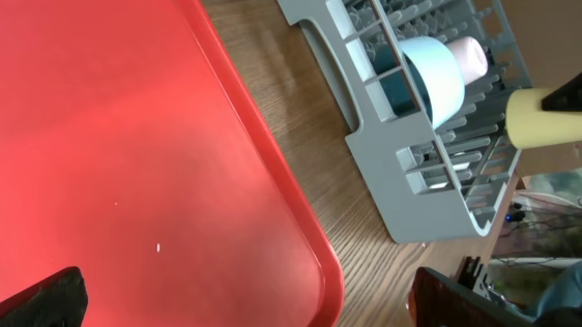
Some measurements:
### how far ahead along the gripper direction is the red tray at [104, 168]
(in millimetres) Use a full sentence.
In the pointing direction, the distance still to close between the jaws and the red tray at [104, 168] is 149 millimeters.

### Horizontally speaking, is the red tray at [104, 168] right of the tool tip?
No.

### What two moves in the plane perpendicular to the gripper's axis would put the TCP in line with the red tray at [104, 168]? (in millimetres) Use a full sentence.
The in-plane displacement from the gripper axis to the red tray at [104, 168] amounts to 107 millimeters to the left and 38 millimeters down.

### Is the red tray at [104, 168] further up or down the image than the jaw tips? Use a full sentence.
In the image, the red tray at [104, 168] appears further up.

